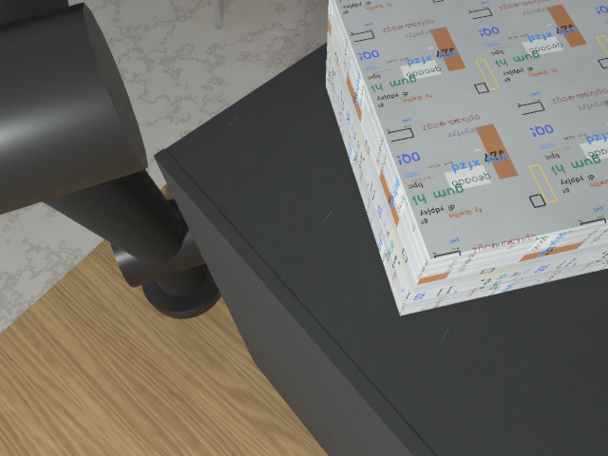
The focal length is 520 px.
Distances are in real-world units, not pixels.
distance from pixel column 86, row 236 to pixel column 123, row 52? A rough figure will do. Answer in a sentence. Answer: It's about 86 centimetres.
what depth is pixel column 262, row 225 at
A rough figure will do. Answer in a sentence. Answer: The depth is 29 centimetres.
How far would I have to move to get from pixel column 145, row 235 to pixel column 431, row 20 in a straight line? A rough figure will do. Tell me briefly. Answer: About 39 centimetres apart.
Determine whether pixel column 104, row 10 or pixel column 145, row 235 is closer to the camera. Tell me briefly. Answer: pixel column 145, row 235
